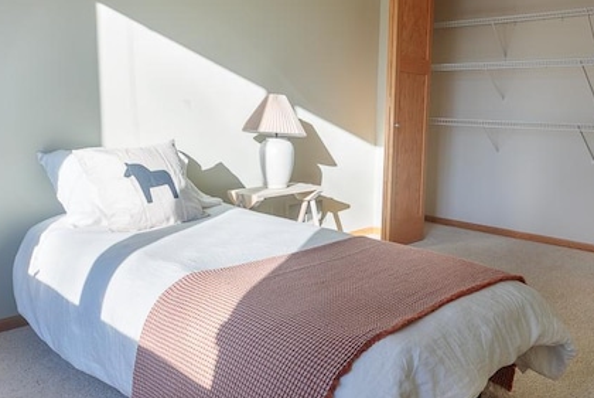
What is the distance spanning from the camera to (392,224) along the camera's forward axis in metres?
4.02

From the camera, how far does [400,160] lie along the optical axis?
4005mm

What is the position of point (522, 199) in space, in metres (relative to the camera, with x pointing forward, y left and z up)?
(4.37, -1.97, 0.00)

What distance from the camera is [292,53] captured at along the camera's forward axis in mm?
3684

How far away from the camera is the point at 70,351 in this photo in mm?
2083

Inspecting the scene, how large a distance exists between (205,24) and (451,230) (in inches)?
112

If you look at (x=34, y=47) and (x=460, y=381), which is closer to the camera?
(x=460, y=381)

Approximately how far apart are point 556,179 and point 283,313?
11.5ft

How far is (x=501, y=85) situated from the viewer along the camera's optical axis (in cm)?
439

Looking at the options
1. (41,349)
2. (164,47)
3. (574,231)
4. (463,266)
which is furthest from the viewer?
(574,231)

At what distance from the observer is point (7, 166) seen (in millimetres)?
2562

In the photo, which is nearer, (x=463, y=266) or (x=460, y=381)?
(x=460, y=381)

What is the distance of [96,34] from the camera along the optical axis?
9.04ft

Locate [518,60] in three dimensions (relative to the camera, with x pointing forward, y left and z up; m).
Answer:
(4.22, -1.88, 1.18)

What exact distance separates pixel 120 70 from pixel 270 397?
2165mm

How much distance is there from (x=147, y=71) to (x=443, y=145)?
2970 millimetres

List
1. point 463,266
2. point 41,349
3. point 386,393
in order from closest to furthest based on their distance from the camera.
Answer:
1. point 386,393
2. point 463,266
3. point 41,349

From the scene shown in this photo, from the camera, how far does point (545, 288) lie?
10.4 ft

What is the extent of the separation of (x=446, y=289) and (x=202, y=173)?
2040mm

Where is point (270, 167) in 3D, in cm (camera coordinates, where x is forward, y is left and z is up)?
(333, 16, 20)

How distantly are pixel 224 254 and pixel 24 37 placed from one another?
4.84ft

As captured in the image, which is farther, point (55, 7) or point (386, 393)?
point (55, 7)

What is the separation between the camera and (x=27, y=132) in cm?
260
